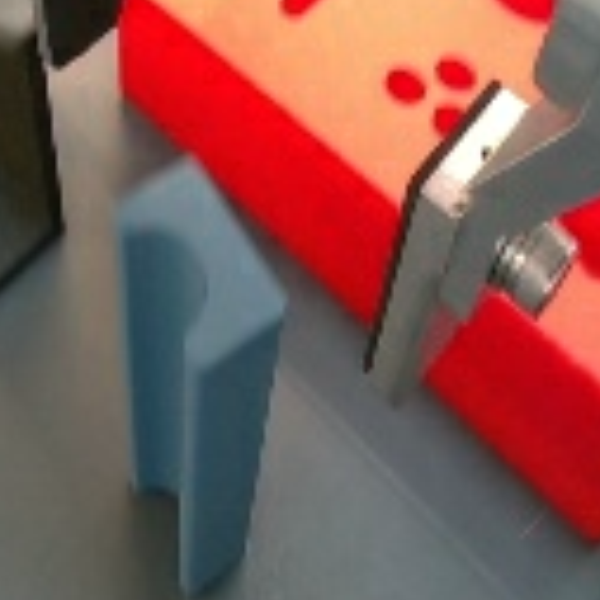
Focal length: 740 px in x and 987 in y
Between the surface at x=295, y=54 and the surface at x=134, y=427, the one that lies farther from the camera is the surface at x=295, y=54.
distance from the surface at x=295, y=54 to the surface at x=337, y=238 is roughly 52 millimetres
The Euclidean distance from the surface at x=465, y=441 to the surface at x=162, y=54 measures 157 millimetres.
The surface at x=181, y=214 lies at a distance from the surface at x=493, y=507 of about 146 millimetres.
From the viewpoint of this photo, the surface at x=162, y=54 is 288 millimetres away.
For the surface at x=181, y=214 versus the surface at x=493, y=507, the deeper object is the surface at x=493, y=507.
The depth of the surface at x=337, y=238 is 271 millimetres.
